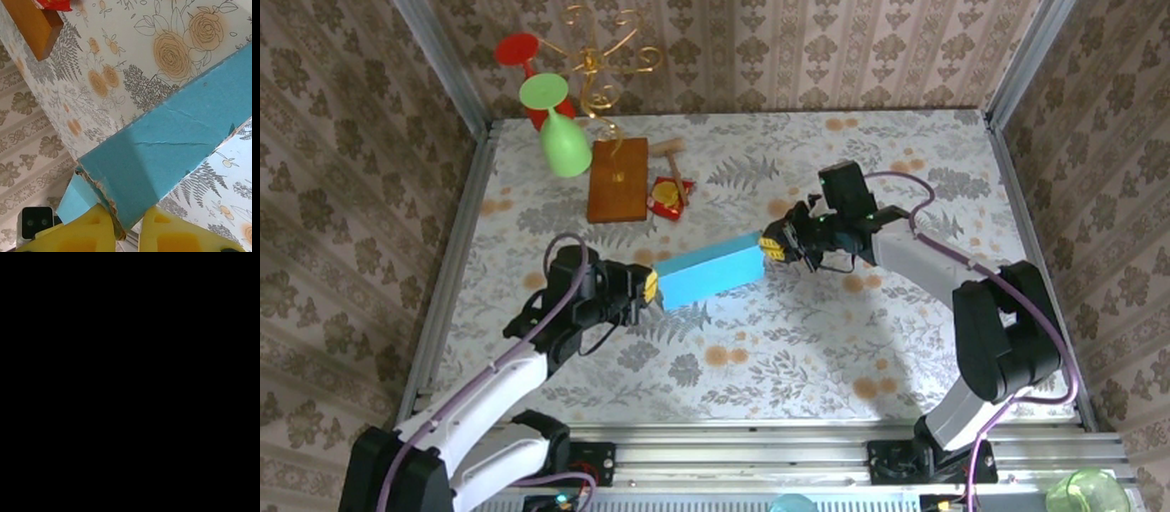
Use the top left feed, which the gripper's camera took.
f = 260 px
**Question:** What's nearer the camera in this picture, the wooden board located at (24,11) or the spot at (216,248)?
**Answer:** The spot at (216,248).

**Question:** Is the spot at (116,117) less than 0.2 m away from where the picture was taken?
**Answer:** No.

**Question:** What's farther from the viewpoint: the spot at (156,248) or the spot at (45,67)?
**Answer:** The spot at (45,67).

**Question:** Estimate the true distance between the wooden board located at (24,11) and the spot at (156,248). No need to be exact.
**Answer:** Approx. 0.37 m.

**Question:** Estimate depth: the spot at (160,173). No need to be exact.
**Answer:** Approx. 0.10 m.

